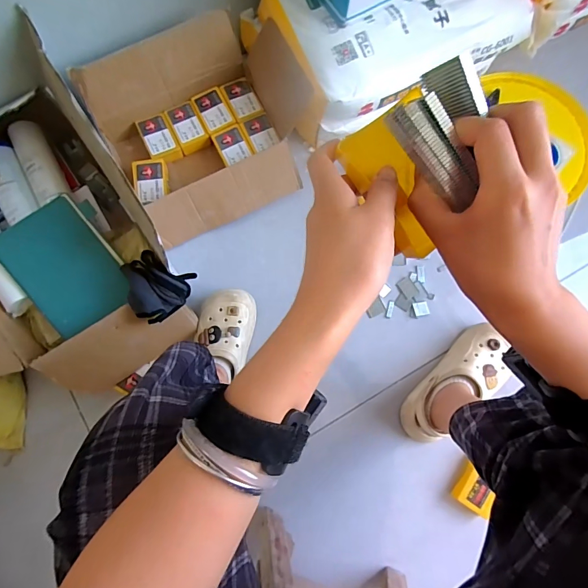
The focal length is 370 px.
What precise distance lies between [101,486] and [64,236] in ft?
1.72

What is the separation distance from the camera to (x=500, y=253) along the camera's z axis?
0.686 ft

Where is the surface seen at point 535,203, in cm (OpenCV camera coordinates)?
(12.5, -4.7, 19.2)

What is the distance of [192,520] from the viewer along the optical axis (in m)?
0.18

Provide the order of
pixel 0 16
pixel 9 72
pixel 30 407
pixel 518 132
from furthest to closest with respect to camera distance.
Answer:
pixel 30 407 → pixel 9 72 → pixel 0 16 → pixel 518 132

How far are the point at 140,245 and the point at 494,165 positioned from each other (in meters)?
0.60

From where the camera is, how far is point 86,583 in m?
0.18

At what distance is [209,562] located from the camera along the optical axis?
0.622ft

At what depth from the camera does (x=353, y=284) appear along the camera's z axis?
19.2 centimetres

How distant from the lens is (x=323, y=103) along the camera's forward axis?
65.7cm

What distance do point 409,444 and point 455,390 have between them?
15.3 centimetres

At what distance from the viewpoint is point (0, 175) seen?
0.65 m

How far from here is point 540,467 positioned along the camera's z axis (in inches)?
11.93

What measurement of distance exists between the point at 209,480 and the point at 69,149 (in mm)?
839

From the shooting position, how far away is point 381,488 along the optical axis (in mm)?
680

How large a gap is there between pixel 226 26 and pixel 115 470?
0.76m

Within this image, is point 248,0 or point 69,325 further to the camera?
point 248,0

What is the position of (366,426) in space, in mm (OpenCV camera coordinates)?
(140, 255, 705)

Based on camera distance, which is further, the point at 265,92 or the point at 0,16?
the point at 265,92

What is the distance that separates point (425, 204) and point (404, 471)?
60.3 centimetres

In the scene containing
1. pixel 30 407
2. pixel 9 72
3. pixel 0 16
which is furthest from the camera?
pixel 30 407

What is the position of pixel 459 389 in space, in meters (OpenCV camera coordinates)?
(0.276, 0.159, 0.613)

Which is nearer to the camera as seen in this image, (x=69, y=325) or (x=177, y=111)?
(x=69, y=325)
